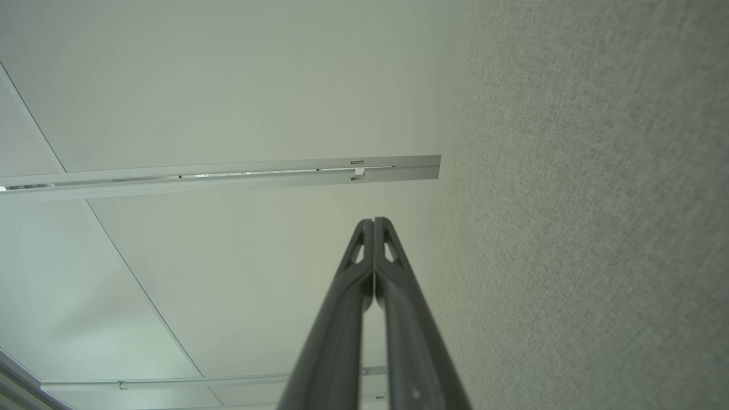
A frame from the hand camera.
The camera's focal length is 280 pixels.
<question>hey which is further back, the spot at pixel (193, 370) or the spot at pixel (648, 285)</question>
<answer>spot at pixel (193, 370)</answer>
<question>distance from camera to the spot at pixel (592, 199)? In m, please. No need to be exact. Leave out the unit.</question>
<answer>0.14</answer>
<question>Checking: how far is the spot at pixel (101, 124) from my camera right now? In m, please. No need to be exact. Leave out the unit.</question>
<answer>0.67</answer>
<question>How far back from the lens is the spot at pixel (618, 120)? In m, please. No need to be exact. Leave out the unit.</question>
<answer>0.13</answer>
<question>What depth would a depth sensor at the camera report for the spot at pixel (581, 236)? In m, please. No need to be exact. Leave out the unit.</question>
<answer>0.15</answer>
<question>What's the length of the vector from the spot at pixel (648, 285) to the spot at pixel (193, 370)? In m, please. No need to be exact. Leave out the unit.</question>
<answer>1.47</answer>
